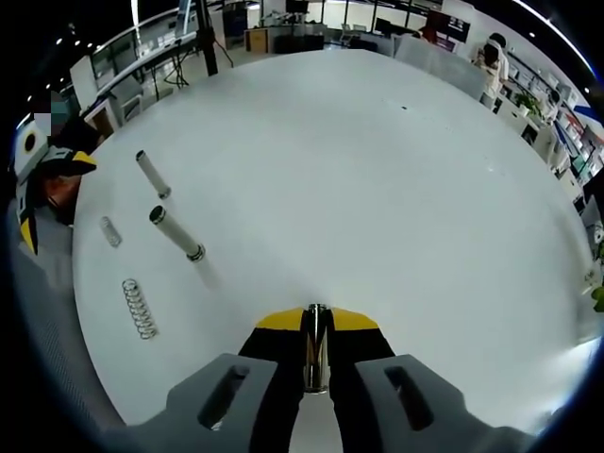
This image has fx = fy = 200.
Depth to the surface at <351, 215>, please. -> Approximately 164 mm.
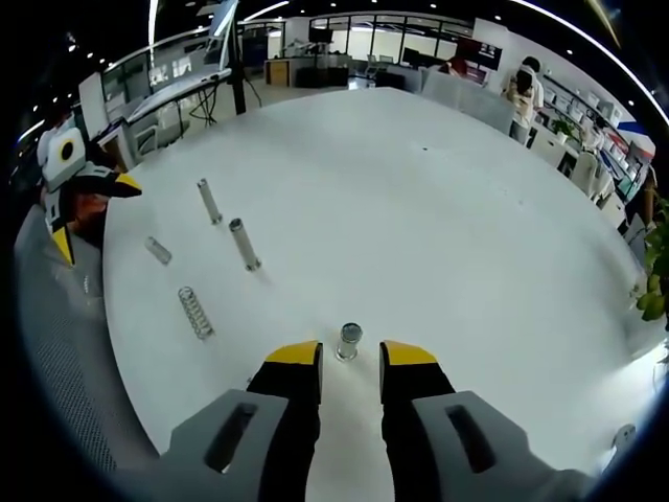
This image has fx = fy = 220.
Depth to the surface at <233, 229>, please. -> Approximately 156 mm.
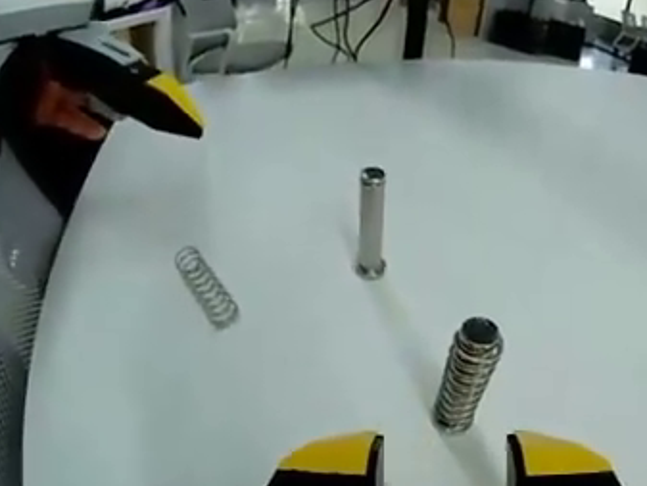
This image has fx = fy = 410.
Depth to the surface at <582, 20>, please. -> Approximately 3815 mm.
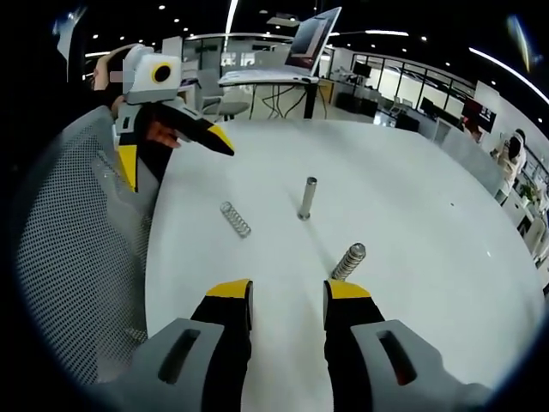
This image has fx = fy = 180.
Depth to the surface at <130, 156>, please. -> Approximately 119 mm.
